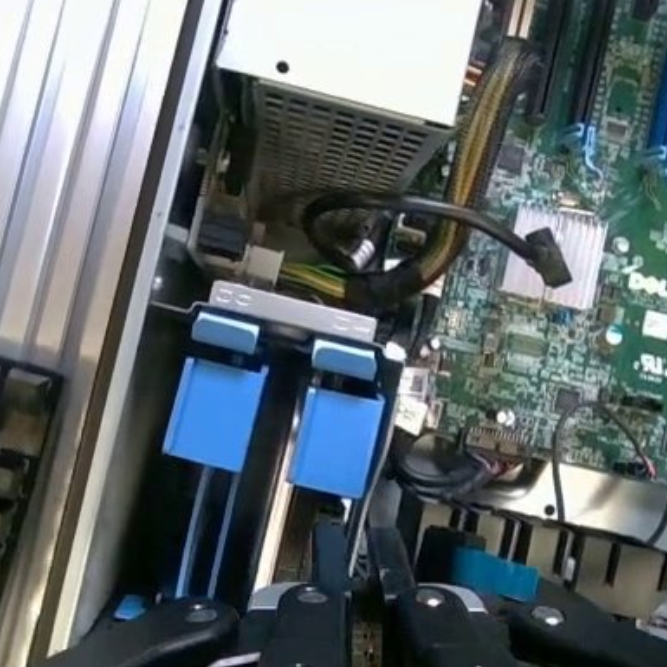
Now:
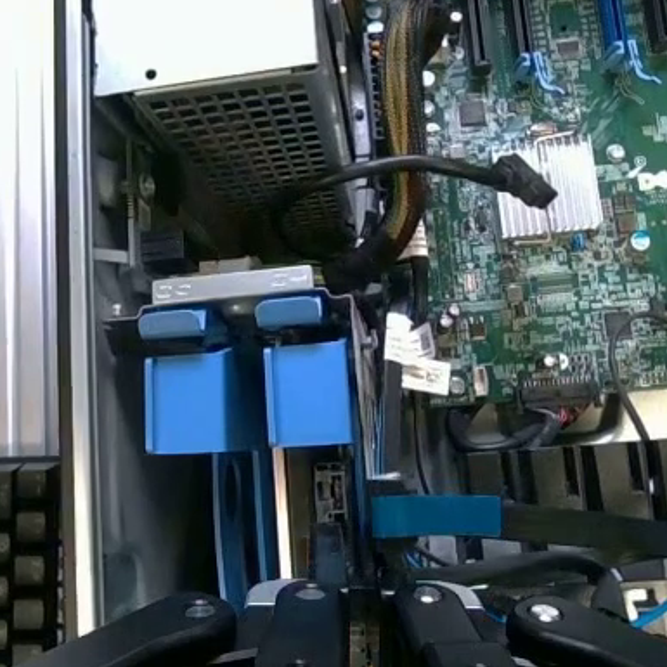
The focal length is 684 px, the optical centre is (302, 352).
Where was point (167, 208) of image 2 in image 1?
[228, 184]
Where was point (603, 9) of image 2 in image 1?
[660, 105]
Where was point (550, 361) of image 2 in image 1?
[502, 418]
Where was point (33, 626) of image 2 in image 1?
out of view
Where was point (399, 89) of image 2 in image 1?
[480, 138]
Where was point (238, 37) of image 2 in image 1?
[384, 65]
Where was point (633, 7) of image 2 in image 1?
out of view
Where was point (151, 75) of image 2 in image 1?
[282, 68]
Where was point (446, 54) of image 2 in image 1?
hidden
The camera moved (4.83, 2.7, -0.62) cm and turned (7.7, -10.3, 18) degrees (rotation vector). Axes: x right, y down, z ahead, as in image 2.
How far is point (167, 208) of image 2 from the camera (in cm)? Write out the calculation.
Match in image 1: (228, 184)
Lens distortion: small
Corrected for the turn = (228, 184) rotated by (-7.7, 10.3, -18) degrees = (317, 290)
Shift in x = 317 - 167 = 150 px
Pixels from centre = 317 - 302 = 15 px
Depth = (focal length * move right - pixels from centre * move ahead) / shift = (684 * 4.83 - 15 * (-0.62)) / 150 = (3303.72 - (-9.3)) / 150 = 3313.02 / 150 = 22.1 cm
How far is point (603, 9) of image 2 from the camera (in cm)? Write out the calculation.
Match in image 1: (660, 105)
Lens distortion: small
Corrected for the turn = (660, 105) rotated by (-7.7, 10.3, -18) degrees = (718, 62)
Shift in x = 718 - 603 = 115 px
Pixels from centre = 718 - 302 = 416 px
Depth = (focal length * move right - pixels from centre * move ahead) / shift = (684 * 4.83 - 416 * (-0.62)) / 115 = (3303.72 - (-257.92)) / 115 = 3561.64 / 115 = 31.0 cm
